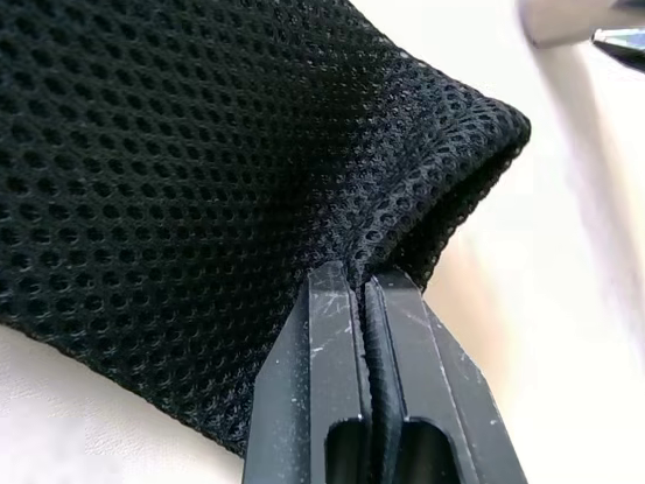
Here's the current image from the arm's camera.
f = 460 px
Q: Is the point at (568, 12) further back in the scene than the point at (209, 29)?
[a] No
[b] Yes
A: b
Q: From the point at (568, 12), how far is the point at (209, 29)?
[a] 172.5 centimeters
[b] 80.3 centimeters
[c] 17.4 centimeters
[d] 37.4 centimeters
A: c
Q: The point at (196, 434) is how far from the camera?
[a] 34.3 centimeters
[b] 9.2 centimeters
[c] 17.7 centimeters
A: b
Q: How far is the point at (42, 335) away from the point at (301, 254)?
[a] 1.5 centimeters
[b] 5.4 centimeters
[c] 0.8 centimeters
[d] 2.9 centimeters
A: b
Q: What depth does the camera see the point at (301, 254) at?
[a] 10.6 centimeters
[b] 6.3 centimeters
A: a
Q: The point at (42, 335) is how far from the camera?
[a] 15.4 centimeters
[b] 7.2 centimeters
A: b
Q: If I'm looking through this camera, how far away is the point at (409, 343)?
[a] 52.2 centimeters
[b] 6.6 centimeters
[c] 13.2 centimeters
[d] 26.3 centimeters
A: b
